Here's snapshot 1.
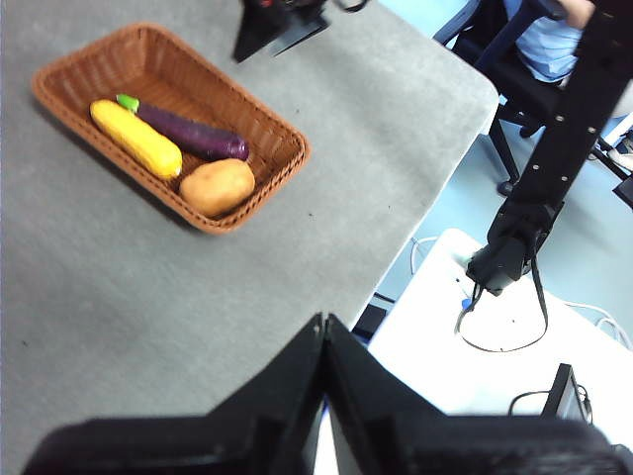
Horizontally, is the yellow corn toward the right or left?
left
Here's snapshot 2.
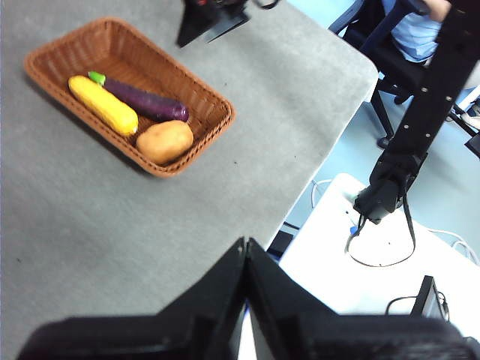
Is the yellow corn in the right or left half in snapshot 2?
left
